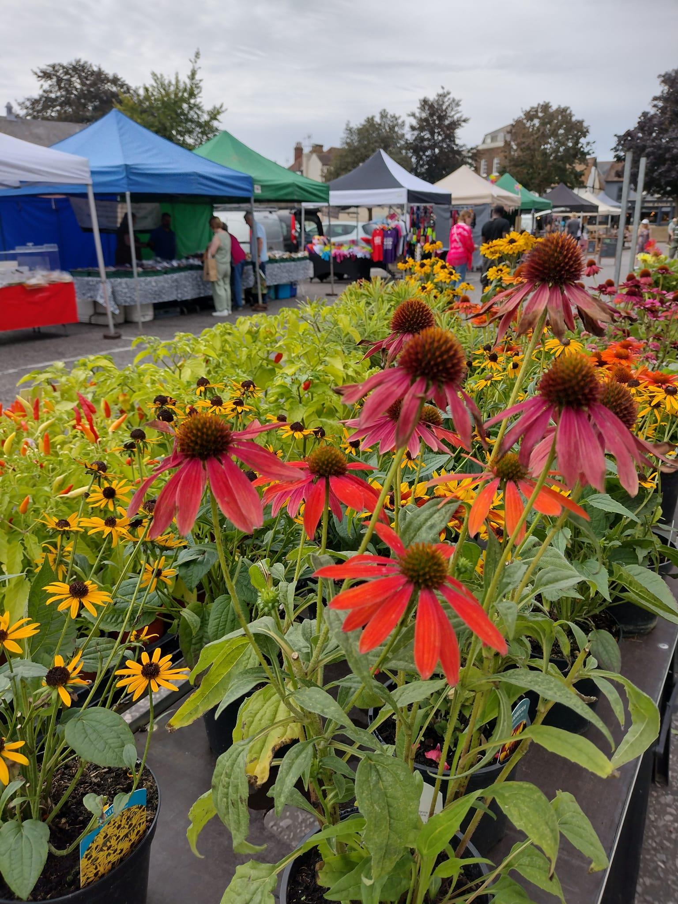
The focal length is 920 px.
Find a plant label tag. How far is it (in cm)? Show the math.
Location: (112, 838)
Endpoints: (80, 887), (145, 795)
Apparent size = √((145 - 80)² + (887 - 795)²) = 113 px
True size ≈ 7.5 cm
Depth = focal length · true size / apparent size = 920 · 7.5 / 113 = 61.1 cm
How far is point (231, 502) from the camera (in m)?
0.527
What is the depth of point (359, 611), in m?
0.517
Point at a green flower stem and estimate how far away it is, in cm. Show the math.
Location: (520, 382)
Endpoints: (489, 465), (545, 311)
Apparent size = √((545 - 489)² + (465 - 311)²) = 164 px
True size ≈ 10.1 cm
Depth = focal length · true size / apparent size = 920 · 10.1 / 164 = 56.7 cm
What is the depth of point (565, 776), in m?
0.710
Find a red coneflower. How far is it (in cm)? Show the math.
Location: (405, 591)
Endpoints: (325, 566), (504, 653)
Apparent size = √((504 - 325)² + (653 - 566)²) = 199 px
True size ≈ 11.3 cm
Depth = focal length · true size / apparent size = 920 · 11.3 / 199 = 52.2 cm
